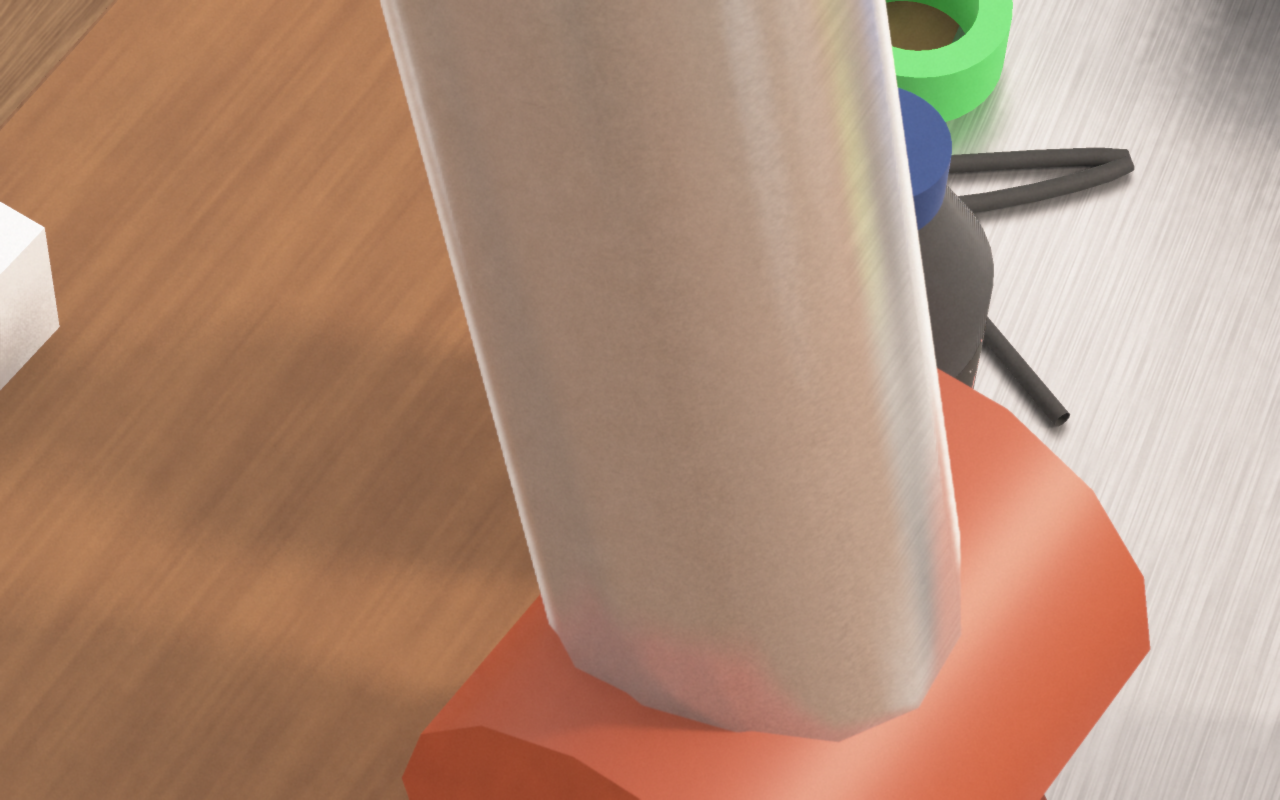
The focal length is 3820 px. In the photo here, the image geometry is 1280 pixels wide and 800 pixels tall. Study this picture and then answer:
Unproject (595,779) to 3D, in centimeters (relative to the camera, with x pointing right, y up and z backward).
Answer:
(-0.8, -6.6, -66.6)

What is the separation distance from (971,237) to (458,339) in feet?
0.514

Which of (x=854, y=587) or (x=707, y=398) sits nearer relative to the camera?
(x=707, y=398)

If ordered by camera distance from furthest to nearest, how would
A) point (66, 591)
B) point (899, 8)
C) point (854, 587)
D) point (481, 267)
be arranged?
1. point (899, 8)
2. point (66, 591)
3. point (854, 587)
4. point (481, 267)

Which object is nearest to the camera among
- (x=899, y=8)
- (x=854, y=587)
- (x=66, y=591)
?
(x=854, y=587)

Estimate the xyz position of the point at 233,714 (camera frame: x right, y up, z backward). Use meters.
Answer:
(-0.090, -0.069, -0.842)

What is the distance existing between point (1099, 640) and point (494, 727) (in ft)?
0.388

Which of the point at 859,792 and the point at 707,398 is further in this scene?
the point at 859,792

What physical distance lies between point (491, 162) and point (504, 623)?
0.967ft

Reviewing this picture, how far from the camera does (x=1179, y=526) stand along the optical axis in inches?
34.58

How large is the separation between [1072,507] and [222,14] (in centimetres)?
32.9

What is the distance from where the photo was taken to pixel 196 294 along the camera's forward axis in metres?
0.906

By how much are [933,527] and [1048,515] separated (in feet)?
0.161

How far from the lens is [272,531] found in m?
0.869

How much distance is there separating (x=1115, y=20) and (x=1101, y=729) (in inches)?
8.09

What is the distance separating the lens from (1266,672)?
857 millimetres

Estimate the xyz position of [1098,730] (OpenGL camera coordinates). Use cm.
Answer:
(10.2, -7.3, -84.7)

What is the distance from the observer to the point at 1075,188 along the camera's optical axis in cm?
92.9

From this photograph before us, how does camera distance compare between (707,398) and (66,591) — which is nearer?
(707,398)

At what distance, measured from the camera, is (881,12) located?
59.3cm

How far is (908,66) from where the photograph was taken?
0.928 metres

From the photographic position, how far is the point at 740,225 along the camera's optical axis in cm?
57.8

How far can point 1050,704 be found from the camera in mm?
706
